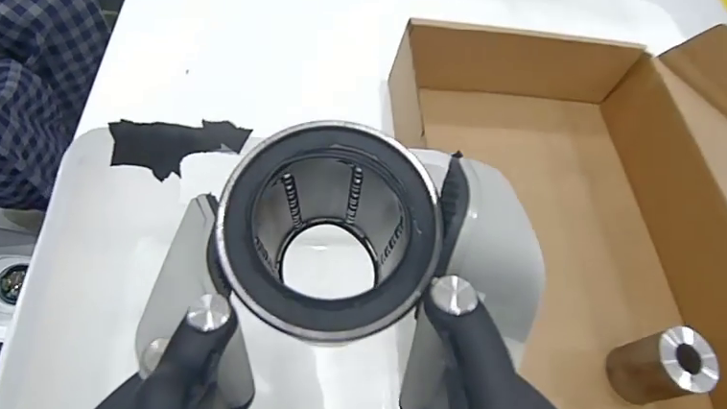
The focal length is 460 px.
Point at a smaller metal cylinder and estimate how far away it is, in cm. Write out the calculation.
Position in the image: (672, 363)
Opposite edges: (607, 374), (716, 355)
Span in pixels = √((716 − 607)² + (374 − 355)²) = 111 px
True span ≈ 6.3 cm
Depth = focal length × true span ÷ span in pixels = 460 × 6.3 ÷ 111 = 26.1 cm
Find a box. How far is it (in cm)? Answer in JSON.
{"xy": [672, 187], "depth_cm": 34.5}
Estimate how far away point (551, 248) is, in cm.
34.1
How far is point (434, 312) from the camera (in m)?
0.088
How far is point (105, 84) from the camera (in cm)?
35.6
